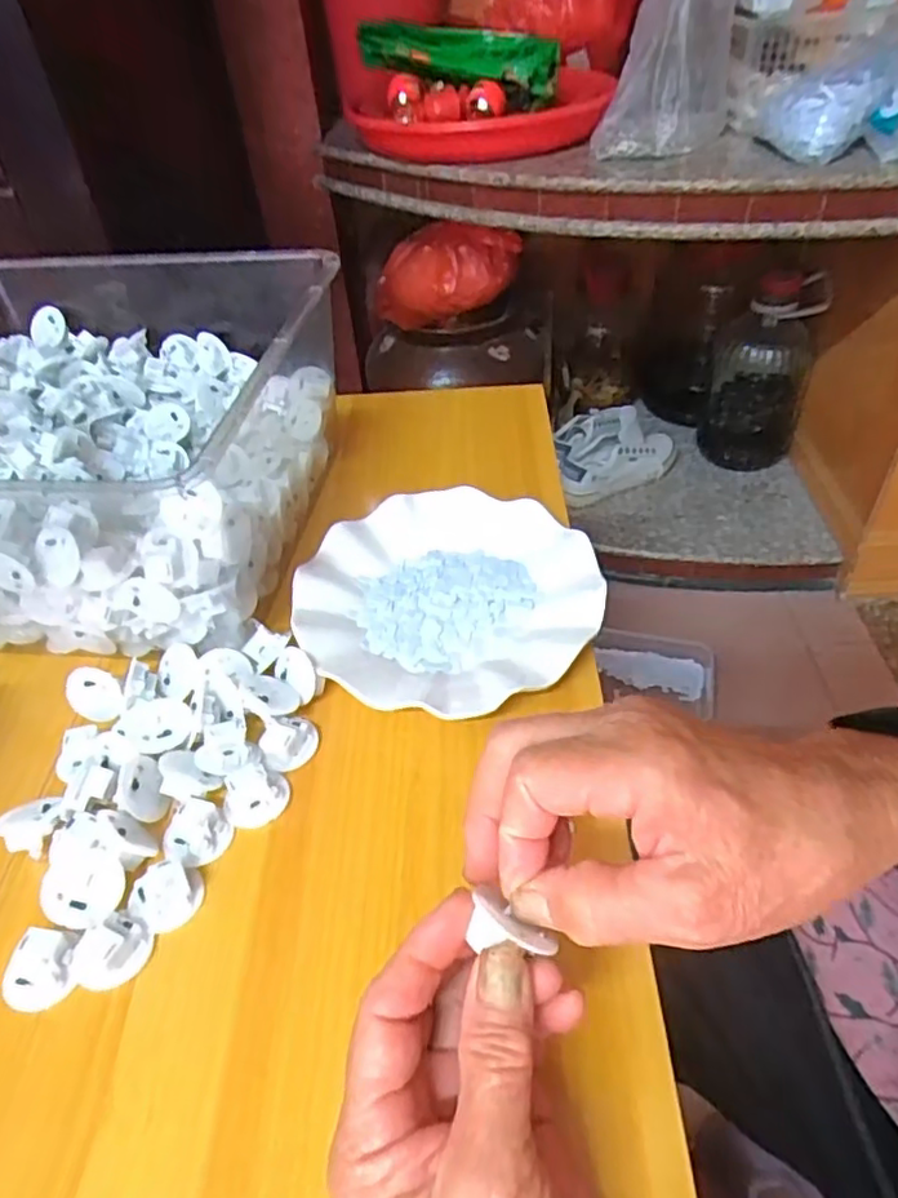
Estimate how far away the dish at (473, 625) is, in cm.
44.7
